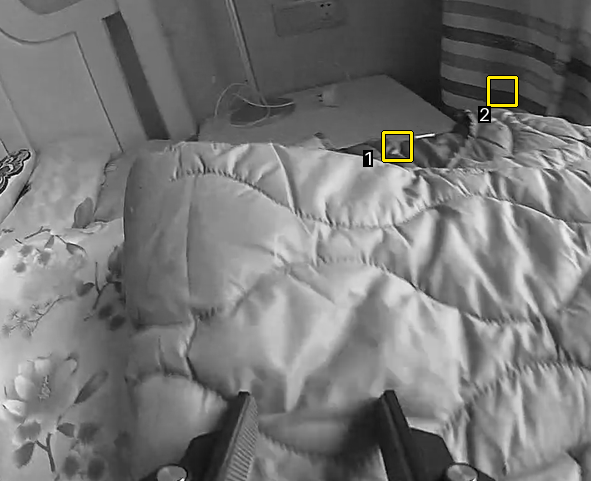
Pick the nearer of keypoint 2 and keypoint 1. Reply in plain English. Going with keypoint 1.
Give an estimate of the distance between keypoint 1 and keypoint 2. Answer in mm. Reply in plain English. approx 633 millimetres
